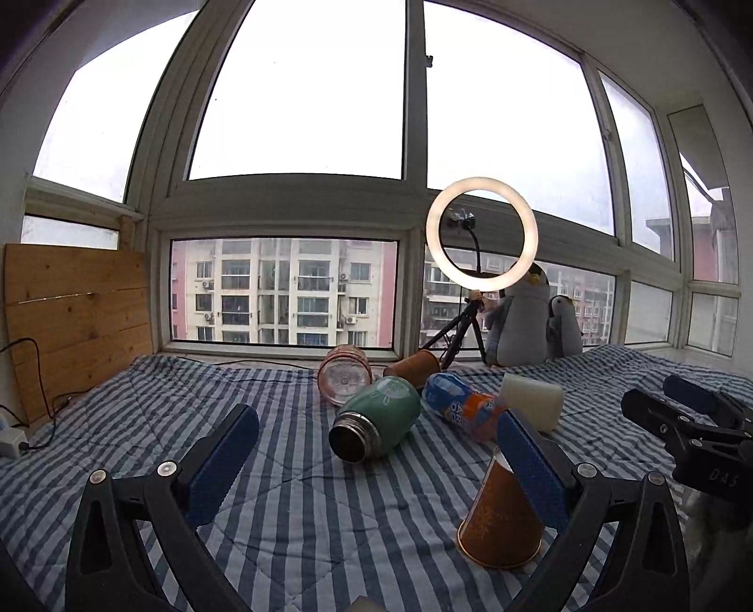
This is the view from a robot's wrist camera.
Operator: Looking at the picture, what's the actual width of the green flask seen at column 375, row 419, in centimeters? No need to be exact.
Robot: 7
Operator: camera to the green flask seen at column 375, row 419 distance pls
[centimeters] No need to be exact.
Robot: 29
